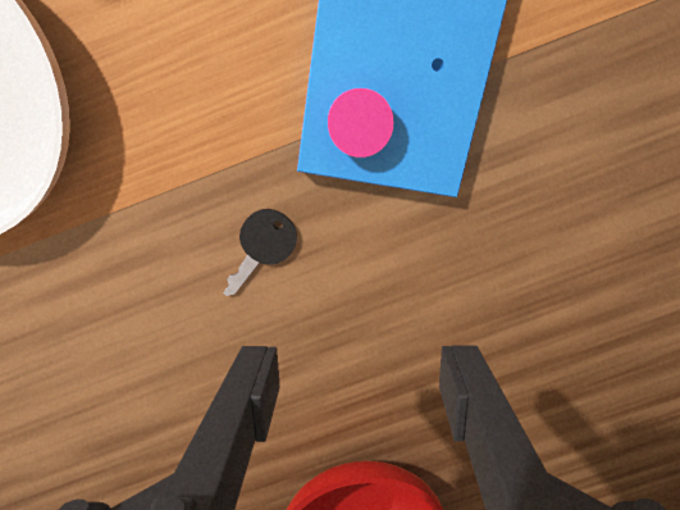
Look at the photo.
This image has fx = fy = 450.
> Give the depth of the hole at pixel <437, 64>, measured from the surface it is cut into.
about 0.4 cm
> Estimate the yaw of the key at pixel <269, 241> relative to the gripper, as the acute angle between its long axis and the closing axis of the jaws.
about 70 degrees
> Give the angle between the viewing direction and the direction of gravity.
about 20 degrees
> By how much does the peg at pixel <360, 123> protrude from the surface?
about 1.0 cm
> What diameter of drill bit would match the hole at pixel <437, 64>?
about 0.5 cm
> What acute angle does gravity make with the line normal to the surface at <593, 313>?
about 0 degrees
